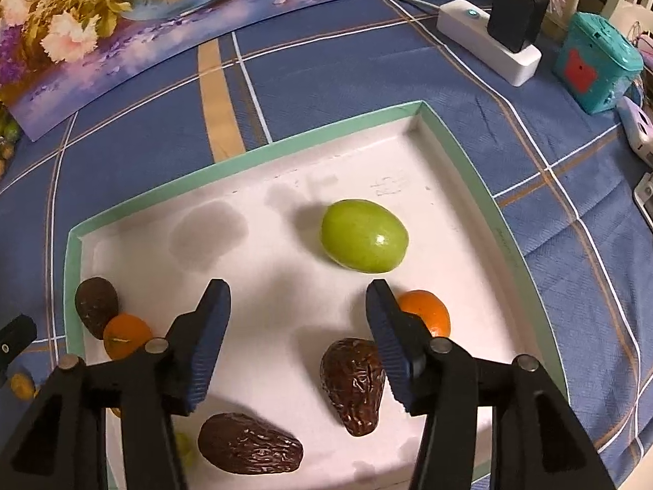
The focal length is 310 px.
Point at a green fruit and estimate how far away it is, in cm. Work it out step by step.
Location: (363, 237)
Endpoints: (322, 223), (406, 249)
Span in the image = sqrt((406 - 322)^2 + (249 - 223)^2) = 88 px
Real span: about 4.7 cm
Distance = focal length * real span / span in the image = 310 * 4.7 / 88 = 16.6 cm
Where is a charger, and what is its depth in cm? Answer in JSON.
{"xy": [520, 6], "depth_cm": 16.7}
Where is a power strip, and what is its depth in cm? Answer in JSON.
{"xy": [461, 20], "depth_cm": 24.0}
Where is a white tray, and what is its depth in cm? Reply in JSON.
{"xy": [239, 221], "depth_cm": 21.0}
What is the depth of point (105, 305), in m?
0.176
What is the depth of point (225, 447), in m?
0.120
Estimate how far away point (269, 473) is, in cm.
12.0
